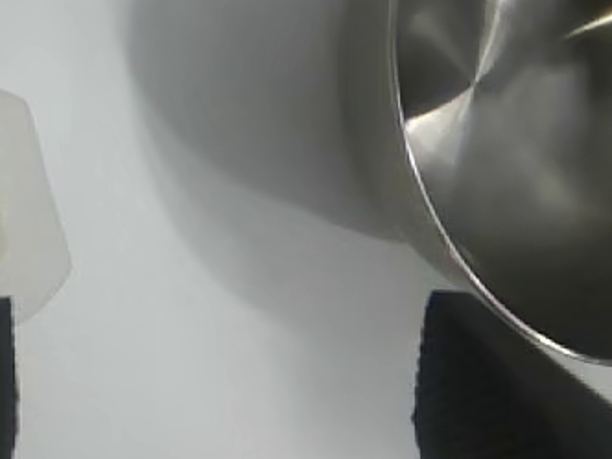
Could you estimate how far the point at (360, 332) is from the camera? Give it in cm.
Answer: Roughly 41.8 centimetres from the viewpoint.
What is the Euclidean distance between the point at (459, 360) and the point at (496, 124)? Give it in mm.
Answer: That's roughly 316 millimetres.
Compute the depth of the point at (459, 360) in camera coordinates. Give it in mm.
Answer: Somewhere near 110 millimetres.
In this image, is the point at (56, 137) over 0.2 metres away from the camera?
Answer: yes
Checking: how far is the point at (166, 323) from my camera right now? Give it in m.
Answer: Maybe 0.377 metres.
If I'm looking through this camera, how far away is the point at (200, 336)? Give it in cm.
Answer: I'd estimate 38.4 centimetres.
